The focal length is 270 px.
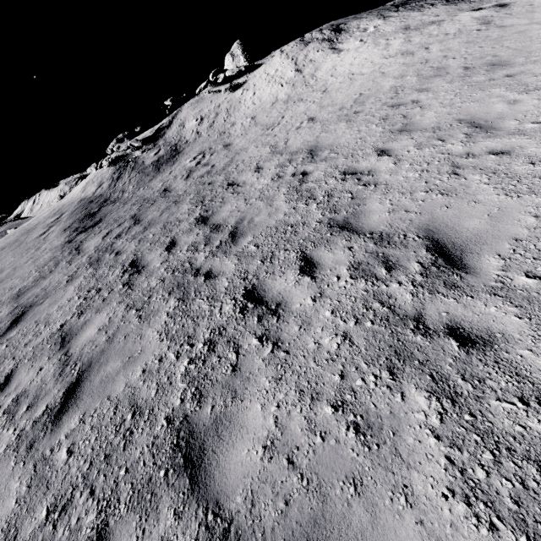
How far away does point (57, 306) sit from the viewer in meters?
6.51

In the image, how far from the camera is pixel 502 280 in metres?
3.11

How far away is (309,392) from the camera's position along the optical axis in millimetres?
2912

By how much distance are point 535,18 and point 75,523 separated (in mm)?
17403

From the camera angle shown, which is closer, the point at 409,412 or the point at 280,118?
the point at 409,412

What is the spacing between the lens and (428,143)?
20.2 ft

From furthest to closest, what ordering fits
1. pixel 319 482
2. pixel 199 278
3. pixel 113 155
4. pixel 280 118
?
pixel 113 155
pixel 280 118
pixel 199 278
pixel 319 482

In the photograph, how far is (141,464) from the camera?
2.93 meters

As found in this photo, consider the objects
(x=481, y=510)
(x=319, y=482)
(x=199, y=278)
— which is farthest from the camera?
(x=199, y=278)

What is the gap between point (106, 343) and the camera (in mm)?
4758

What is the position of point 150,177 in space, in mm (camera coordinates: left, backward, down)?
(6253, -14141, -4839)

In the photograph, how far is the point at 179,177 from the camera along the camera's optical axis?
1225 centimetres

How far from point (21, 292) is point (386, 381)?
32.7ft

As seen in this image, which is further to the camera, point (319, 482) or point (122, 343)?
point (122, 343)

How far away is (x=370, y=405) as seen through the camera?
262cm

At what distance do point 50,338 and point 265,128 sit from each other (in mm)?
12166

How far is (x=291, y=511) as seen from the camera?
222 cm

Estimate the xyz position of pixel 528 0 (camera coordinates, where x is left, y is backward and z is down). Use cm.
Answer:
(-1058, -1109, -1107)

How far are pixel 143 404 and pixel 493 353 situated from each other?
4012 millimetres

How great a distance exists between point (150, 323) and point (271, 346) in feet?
8.14

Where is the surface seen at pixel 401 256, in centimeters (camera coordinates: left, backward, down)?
(-192, -394, -20)

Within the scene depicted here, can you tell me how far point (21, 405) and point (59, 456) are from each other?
1636 millimetres

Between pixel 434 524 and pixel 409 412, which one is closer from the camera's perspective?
pixel 434 524
